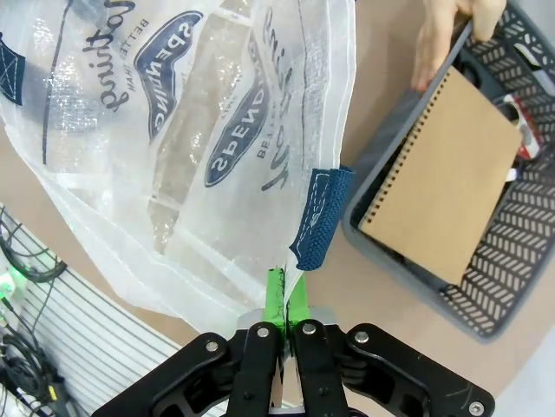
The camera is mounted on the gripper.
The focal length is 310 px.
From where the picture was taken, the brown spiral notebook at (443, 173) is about 10.9 inches away.
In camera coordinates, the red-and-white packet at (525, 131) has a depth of 12.3 inches.
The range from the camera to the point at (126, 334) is 21.1 inches.
